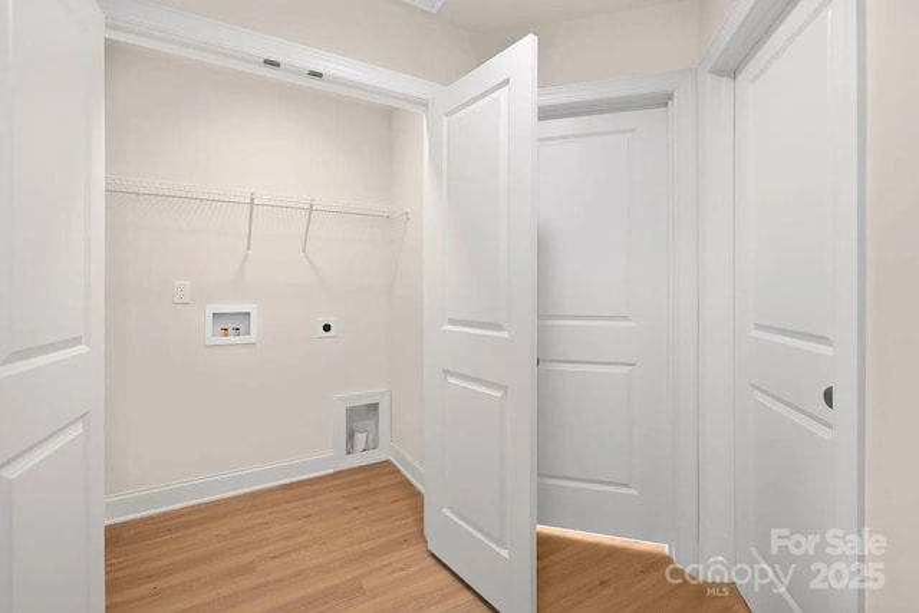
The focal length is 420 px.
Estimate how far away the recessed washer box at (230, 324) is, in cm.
248.6
